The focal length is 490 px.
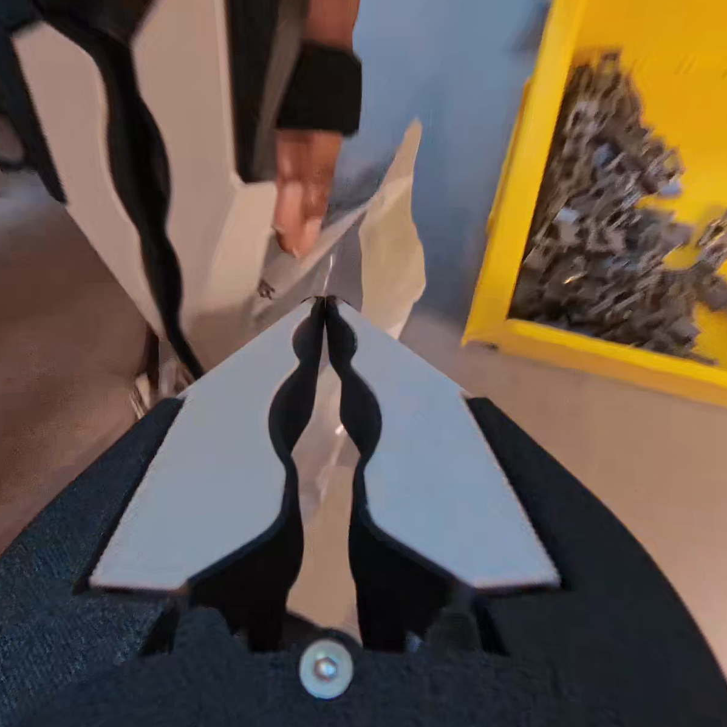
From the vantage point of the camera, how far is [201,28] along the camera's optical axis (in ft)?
0.327

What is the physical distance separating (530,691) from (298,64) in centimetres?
12.9

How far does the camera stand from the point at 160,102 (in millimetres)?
108

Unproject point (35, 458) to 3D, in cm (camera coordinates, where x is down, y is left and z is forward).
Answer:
(4.9, 16.9, 24.1)

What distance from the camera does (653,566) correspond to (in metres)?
0.069

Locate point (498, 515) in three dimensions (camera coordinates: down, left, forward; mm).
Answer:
(23, -20, 75)

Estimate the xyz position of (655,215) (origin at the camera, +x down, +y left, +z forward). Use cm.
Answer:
(-7.6, -14.9, 26.1)

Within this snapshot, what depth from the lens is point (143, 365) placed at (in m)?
0.309

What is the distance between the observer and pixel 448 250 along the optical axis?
291mm

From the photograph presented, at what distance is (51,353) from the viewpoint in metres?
0.249

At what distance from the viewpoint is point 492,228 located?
23.9 centimetres

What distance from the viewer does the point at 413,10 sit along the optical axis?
1.065 ft

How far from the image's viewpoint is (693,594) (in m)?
0.243
